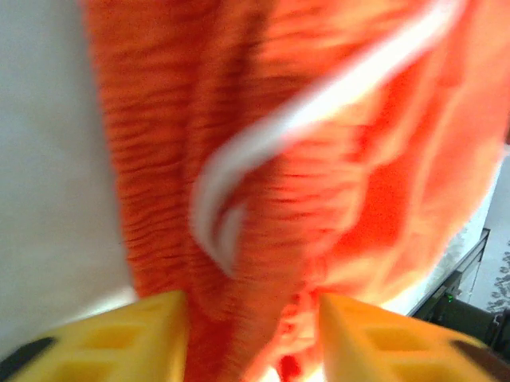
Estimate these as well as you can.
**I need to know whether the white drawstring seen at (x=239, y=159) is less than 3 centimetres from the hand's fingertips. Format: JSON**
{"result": false}

